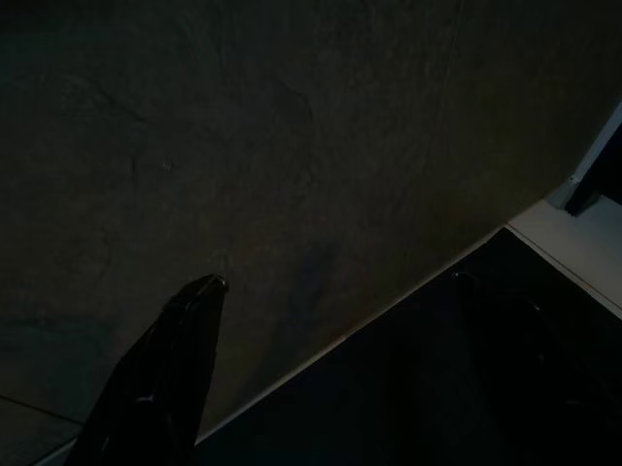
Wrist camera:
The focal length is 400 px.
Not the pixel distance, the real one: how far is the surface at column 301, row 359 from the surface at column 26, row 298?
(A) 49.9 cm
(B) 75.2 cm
A
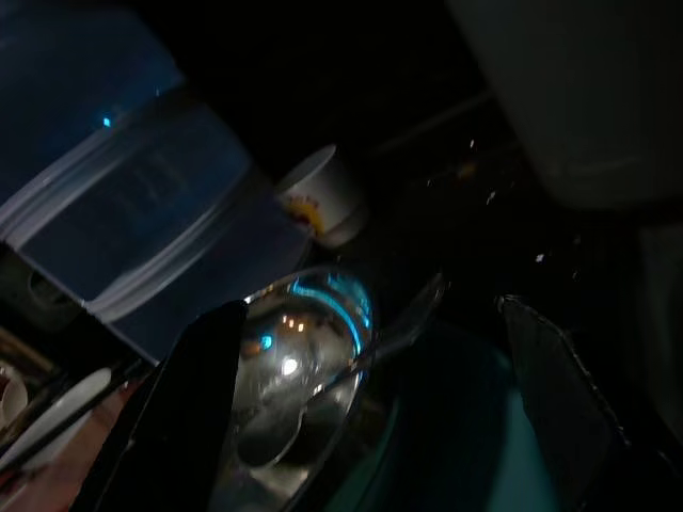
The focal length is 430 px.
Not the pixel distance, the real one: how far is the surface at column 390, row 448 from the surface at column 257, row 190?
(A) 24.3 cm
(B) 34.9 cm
B
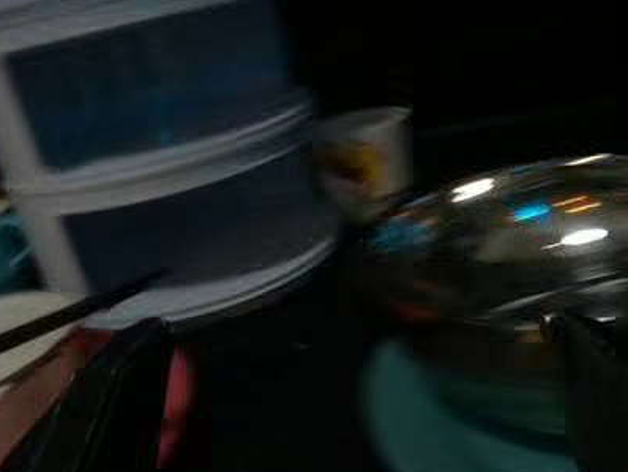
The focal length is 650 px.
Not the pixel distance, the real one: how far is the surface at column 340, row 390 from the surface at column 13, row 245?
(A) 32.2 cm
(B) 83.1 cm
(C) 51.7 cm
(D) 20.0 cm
A
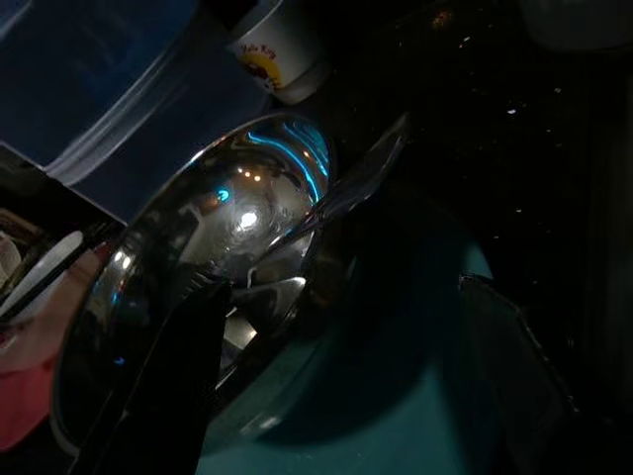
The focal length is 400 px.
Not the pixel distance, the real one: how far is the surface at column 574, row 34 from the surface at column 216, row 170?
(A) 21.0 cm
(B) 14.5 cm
A
